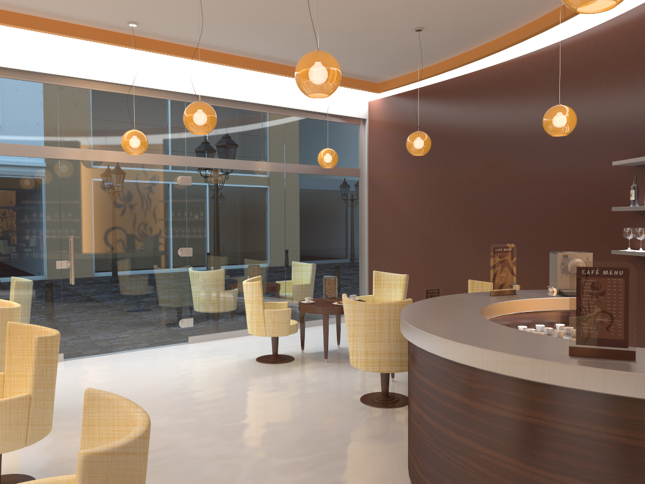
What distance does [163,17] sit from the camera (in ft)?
20.5

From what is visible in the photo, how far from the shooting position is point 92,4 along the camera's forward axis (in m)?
5.87

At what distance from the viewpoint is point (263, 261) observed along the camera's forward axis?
8.60 m

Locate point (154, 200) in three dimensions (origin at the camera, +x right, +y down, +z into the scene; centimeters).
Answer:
(-227, -57, 757)

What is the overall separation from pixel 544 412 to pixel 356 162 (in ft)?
24.8

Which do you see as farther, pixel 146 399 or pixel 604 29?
pixel 604 29

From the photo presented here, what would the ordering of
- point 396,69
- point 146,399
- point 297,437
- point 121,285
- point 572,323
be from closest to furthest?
point 572,323 → point 297,437 → point 146,399 → point 121,285 → point 396,69

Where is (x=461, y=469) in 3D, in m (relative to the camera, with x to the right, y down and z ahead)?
(0.70, 1.14, 2.80)

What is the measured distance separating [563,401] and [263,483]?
209cm

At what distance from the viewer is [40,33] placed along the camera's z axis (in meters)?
6.37

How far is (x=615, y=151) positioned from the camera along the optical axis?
19.0ft

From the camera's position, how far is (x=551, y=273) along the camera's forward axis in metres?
4.70

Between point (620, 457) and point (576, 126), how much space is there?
4.90m

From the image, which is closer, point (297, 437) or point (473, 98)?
point (297, 437)

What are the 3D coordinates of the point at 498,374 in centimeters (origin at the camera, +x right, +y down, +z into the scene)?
(81, 61, 258)

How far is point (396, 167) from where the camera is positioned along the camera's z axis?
30.1 ft

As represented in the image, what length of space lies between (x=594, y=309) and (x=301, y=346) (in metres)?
5.21

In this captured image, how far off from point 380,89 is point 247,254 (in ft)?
11.5

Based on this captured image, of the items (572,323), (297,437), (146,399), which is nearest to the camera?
(572,323)

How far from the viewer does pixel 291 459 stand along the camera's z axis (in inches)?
157

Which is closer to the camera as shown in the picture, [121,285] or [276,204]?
[121,285]

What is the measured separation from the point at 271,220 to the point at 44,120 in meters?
3.40

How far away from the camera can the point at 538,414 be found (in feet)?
8.00
